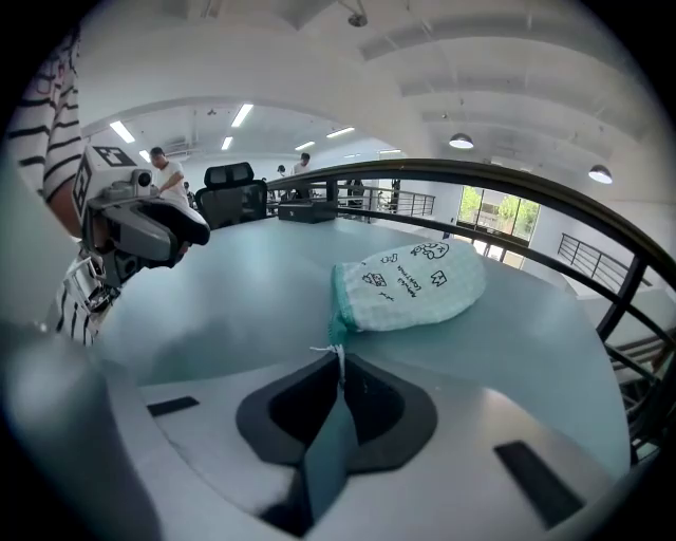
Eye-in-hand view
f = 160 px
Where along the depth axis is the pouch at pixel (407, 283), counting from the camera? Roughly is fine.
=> roughly 7 inches
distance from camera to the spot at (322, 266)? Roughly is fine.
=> roughly 12 inches
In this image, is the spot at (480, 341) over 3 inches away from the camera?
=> yes
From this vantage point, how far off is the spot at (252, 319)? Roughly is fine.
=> roughly 7 inches
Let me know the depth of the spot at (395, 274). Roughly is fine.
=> roughly 8 inches
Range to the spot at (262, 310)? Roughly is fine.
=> roughly 7 inches
